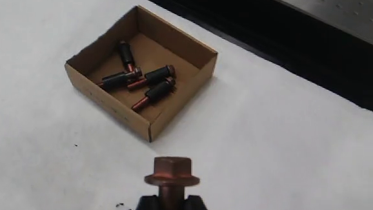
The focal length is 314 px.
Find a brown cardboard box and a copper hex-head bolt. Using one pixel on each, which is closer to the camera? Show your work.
Brown cardboard box: at (107, 95), depth: about 40.2 cm
Copper hex-head bolt: at (172, 175), depth: about 10.8 cm
Depths: 10.8 < 40.2
Closer to the camera: copper hex-head bolt
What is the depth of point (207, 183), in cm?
40.3
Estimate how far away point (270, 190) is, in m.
0.401
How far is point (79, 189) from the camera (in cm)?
39.4
